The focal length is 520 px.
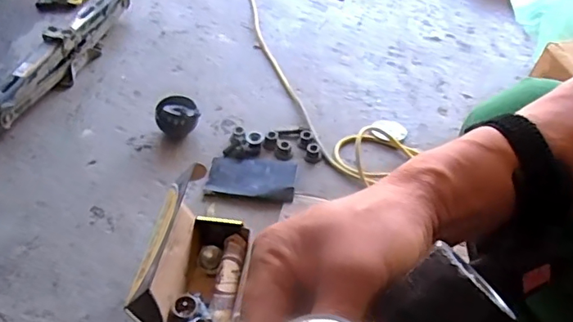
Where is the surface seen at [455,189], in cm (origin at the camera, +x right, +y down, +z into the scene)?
(9.1, 1.5, 28.0)

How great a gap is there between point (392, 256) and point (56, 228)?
2.087 feet

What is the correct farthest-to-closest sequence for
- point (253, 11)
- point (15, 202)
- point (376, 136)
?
1. point (253, 11)
2. point (376, 136)
3. point (15, 202)

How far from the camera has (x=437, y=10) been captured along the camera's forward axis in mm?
1192

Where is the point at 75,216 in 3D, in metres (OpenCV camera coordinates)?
(-0.309, 0.081, 0.764)

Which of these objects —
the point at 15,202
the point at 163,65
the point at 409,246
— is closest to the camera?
the point at 409,246

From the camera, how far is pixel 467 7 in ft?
3.998

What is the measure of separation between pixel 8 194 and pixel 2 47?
15.22 inches

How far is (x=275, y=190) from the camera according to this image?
78.1 cm

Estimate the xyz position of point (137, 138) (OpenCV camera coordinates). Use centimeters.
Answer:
(-24.9, -3.8, 87.2)

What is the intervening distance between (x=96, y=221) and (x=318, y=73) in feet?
1.637

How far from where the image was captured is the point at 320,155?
85.1 centimetres

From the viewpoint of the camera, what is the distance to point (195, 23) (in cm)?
110.5

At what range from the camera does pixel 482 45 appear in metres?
1.117

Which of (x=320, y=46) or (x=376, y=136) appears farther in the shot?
(x=320, y=46)

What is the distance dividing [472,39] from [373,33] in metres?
0.216

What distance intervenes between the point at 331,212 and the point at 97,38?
35.06 inches

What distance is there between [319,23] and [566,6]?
0.473 metres

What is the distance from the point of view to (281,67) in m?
1.023

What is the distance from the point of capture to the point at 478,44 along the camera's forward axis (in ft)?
3.673

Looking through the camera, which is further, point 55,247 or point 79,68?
point 79,68

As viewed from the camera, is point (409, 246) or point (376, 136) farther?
point (376, 136)

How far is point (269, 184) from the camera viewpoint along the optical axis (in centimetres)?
79.5
